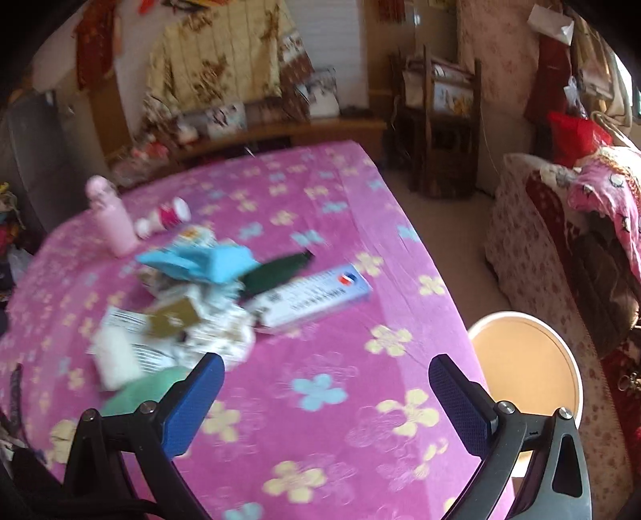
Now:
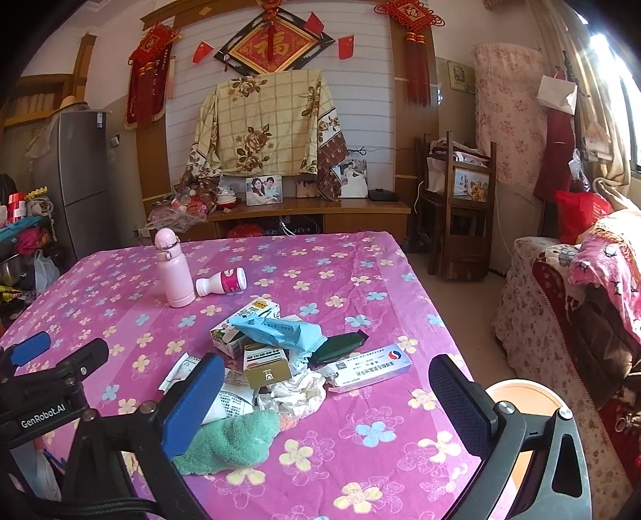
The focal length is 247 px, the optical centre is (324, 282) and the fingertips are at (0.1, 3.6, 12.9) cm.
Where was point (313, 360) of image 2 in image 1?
[246, 292]
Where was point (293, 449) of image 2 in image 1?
[218, 413]
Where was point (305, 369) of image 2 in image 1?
[231, 306]
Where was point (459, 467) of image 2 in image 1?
[436, 443]
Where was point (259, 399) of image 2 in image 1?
[177, 350]
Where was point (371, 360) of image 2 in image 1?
[314, 287]
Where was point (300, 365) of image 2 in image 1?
[223, 302]
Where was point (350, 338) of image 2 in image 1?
[289, 261]
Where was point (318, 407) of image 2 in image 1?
[247, 355]
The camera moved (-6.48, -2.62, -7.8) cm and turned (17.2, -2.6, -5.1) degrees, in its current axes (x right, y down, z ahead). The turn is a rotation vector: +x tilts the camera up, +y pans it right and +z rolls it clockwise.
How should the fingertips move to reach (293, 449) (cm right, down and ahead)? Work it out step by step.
Same point in image 1: (218, 413)
Lens distortion: too large to triangulate
Depth ~ 22.2 cm
Right of the camera ~ -3.3 cm
Down from the camera ~ 18.2 cm
Offset = (right, down, depth) - fingertips = (-3.3, 18.2, 22.2) - (0.1, 3.6, 12.9) = (-3.4, 14.6, 9.3) cm
If I closed now, would that point be between the fingertips? no
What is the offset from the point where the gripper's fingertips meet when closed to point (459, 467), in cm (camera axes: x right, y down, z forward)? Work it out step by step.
Same point in image 1: (436, 443)
Lens distortion: too large to triangulate
Depth ~ 17.9 cm
Right of the camera ~ 14.6 cm
Down from the camera ~ 20.0 cm
Offset = (right, down, depth) - fingertips = (14.6, 20.0, 17.9) - (0.1, 3.6, 12.9) = (14.5, 16.4, 5.0) cm
If I closed now, would that point be between the fingertips? no
